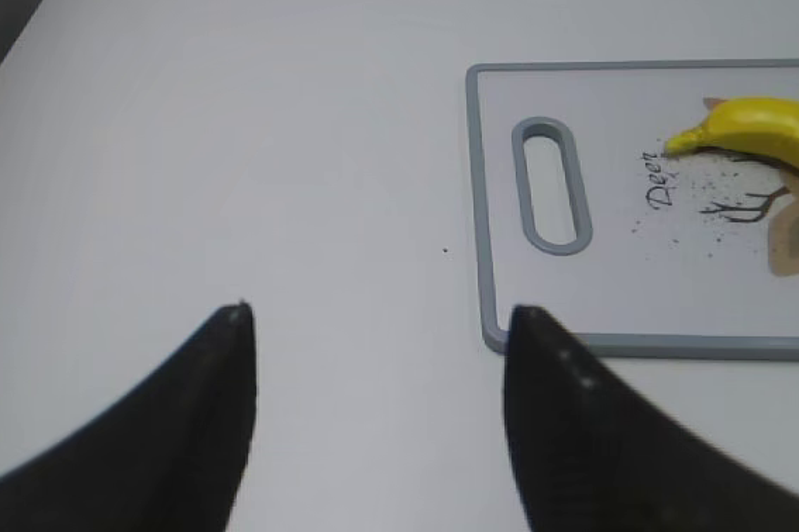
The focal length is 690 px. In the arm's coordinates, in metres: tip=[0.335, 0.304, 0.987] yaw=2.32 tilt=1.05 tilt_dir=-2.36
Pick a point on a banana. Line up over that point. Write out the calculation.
Banana: at (765, 127)
Going straight down, the gripper lands: below the image
Error right in the image ≈ 0.226 m
Error up in the image ≈ 0.240 m
Image right, in the arm's axes = (cos(yaw), sin(yaw)) = (cos(2.32), sin(2.32)) = (-0.681, 0.732)
Image up, in the arm's axes = (-sin(yaw), cos(yaw)) = (-0.732, -0.681)
Move = error right × image right + error up × image up = 0.226 × (-0.681, 0.732) + 0.240 × (-0.732, -0.681) = (-0.330, 0.002) m
Goal = tip + move = (0.335, 0.304) + (-0.330, 0.002) = (0.005, 0.306) m
Distance to move = √((-0.330)² + 0.002²) = 0.330 m
Lined up before moving (within 0.02 m)? 0.330 ≥ 0.02, so no
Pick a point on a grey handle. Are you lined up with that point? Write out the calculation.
Grey handle: at (547, 127)
Going straight down, the gripper lands: below the image
Error right in the image ≈ 0.108 m
Error up in the image ≈ 0.274 m
Image right, in the arm's axes = (cos(yaw), sin(yaw)) = (cos(2.32), sin(2.32)) = (-0.681, 0.732)
Image up, in the arm's axes = (-sin(yaw), cos(yaw)) = (-0.732, -0.681)
Move = error right × image right + error up × image up = 0.108 × (-0.681, 0.732) + 0.274 × (-0.732, -0.681) = (-0.274, -0.108) m
Goal = tip + move = (0.335, 0.304) + (-0.274, -0.108) = (0.061, 0.196) m
Distance to move = √((-0.274)² + (-0.108)²) = 0.295 m
Lined up (within 0.02 m)? 0.295 ≥ 0.02, so no
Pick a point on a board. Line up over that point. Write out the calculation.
Board: at (694, 268)
Going straight down, the gripper lands: below the image
Error right in the image ≈ 0.168 m
Error up in the image ≈ 0.158 m
Image right, in the arm's axes = (cos(yaw), sin(yaw)) = (cos(2.32), sin(2.32)) = (-0.681, 0.732)
Image up, in the arm's axes = (-sin(yaw), cos(yaw)) = (-0.732, -0.681)
Move = error right × image right + error up × image up = 0.168 × (-0.681, 0.732) + 0.158 × (-0.732, -0.681) = (-0.230, 0.015) m
Goal = tip + move = (0.335, 0.304) + (-0.230, 0.015) = (0.105, 0.319) m
Distance to move = √((-0.230)² + 0.015²) = 0.230 m
Lined up before moving (within 0.02 m)? 0.230 ≥ 0.02, so no
